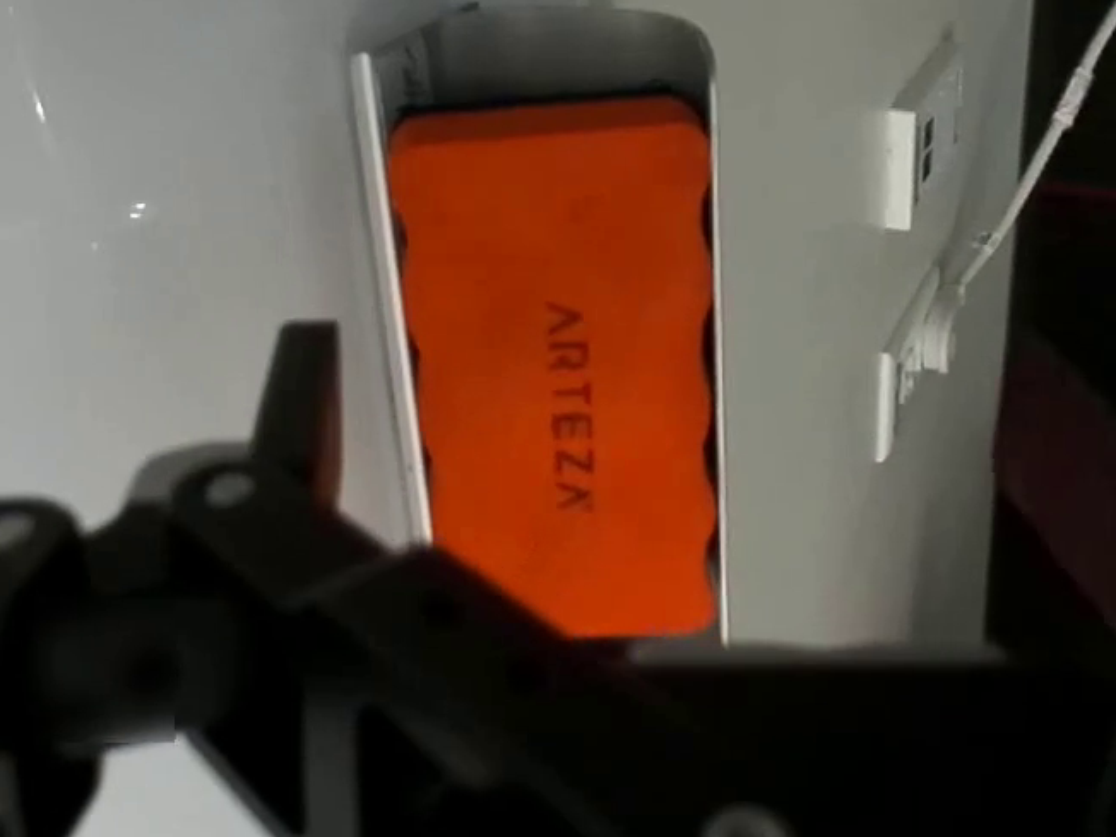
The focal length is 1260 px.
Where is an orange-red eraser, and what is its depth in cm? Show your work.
Location: (546, 363)
Endpoints: (417, 379), (706, 362)
Size in pixels = √((706 - 417)² + (379 - 362)²) = 289 px
Real size ≈ 5.3 cm
Depth = focal length · real size / size in pixels = 1260 · 5.3 / 289 = 23.1 cm
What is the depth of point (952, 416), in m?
0.958
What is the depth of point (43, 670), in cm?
9.8
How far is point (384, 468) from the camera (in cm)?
26.0
